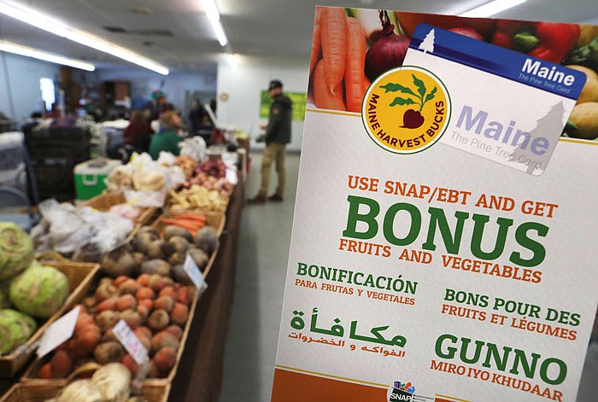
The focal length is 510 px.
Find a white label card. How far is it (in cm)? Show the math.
Position in the image: (58, 332)
Opposite edges: (38, 356), (80, 307)
Size in pixels = sqrt((80 - 38)^2 + (356 - 307)^2) = 65 px
Real size: about 13.0 cm
Distance from the camera = focal length * real size / size in pixels = 510 * 13.0 / 65 = 102.0 cm
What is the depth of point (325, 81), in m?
0.54
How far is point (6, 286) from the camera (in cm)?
106.9
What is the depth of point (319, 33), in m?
0.54
